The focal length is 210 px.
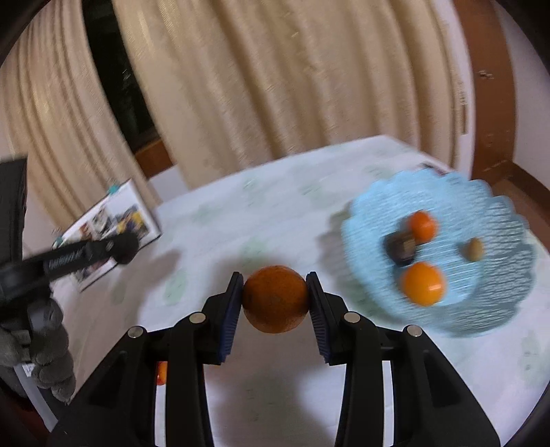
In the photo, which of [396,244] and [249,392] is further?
[396,244]

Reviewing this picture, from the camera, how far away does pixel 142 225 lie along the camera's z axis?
0.389 m

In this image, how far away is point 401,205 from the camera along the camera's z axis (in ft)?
0.741

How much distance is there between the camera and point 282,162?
454 mm

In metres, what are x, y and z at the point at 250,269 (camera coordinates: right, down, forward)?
(-0.028, 0.055, 0.261)

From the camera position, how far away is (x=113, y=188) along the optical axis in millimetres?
350

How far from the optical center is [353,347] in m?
0.060

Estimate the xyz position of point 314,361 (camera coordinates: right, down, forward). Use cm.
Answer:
(3.5, 11.6, 15.0)

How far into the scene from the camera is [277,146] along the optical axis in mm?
647

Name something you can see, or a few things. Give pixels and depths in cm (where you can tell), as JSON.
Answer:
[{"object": "light blue lattice basket", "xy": [481, 303]}, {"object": "dark brown fruit", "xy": [400, 248], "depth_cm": 17.8}]

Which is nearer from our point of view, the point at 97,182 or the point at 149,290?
the point at 149,290

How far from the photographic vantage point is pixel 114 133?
52.1cm

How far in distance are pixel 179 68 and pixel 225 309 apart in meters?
0.691

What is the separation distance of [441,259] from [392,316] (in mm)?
87

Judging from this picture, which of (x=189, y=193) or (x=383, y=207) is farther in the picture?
(x=189, y=193)

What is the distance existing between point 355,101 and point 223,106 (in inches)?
18.45

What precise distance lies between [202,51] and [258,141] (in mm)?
370

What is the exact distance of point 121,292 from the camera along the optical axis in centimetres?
29.9
